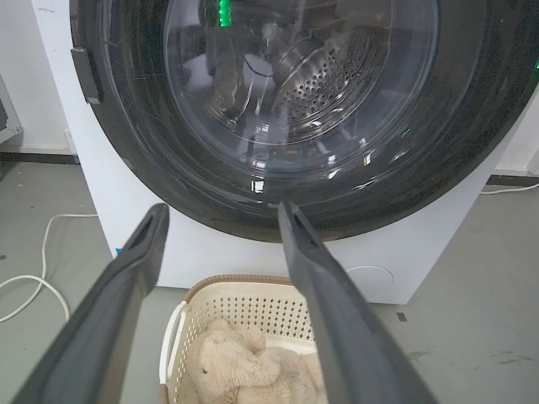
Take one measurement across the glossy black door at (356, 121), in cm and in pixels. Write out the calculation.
True span ≈ 46.9 cm
Endpoints: (99, 121), (514, 121)
Span in the image = 514 - 99 = 415 px
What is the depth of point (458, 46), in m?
0.27
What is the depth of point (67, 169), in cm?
107.7
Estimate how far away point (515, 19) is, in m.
0.23
